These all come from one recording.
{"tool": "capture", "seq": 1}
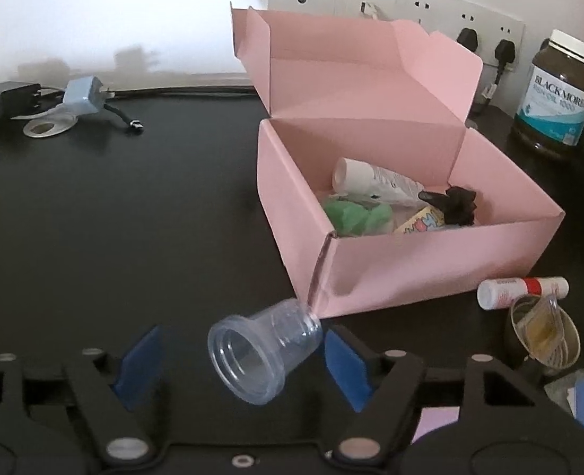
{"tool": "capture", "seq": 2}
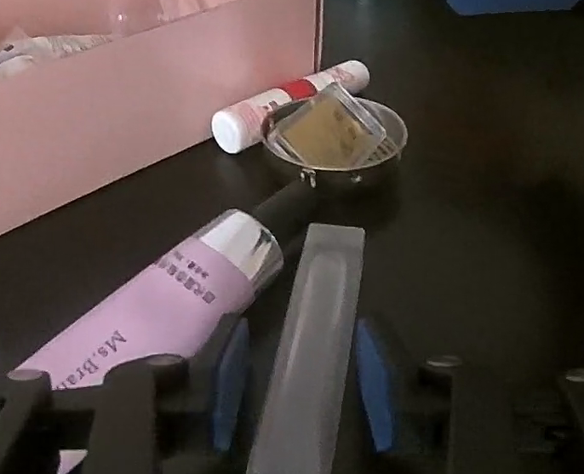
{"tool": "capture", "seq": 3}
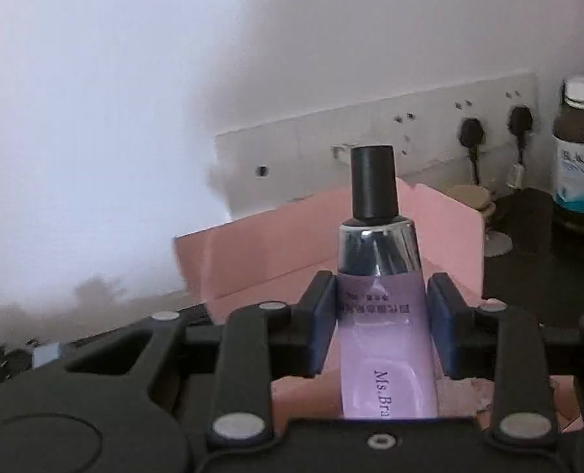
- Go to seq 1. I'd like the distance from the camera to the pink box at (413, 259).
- Approx. 18.7 centimeters.
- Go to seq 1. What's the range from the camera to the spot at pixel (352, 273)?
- Approx. 18.1 centimeters.
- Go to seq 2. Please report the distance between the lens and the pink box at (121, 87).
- Approx. 21.7 centimeters.
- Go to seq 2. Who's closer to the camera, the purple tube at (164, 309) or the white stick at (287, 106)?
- The purple tube.
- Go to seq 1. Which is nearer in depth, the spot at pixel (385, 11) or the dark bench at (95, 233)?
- The dark bench at (95, 233).
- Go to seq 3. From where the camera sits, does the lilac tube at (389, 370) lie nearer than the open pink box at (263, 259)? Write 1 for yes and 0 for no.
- 1
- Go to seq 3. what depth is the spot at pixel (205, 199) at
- Approx. 48.6 centimeters.
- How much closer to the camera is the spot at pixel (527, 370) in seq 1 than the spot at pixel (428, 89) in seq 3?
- 35.7 centimeters.
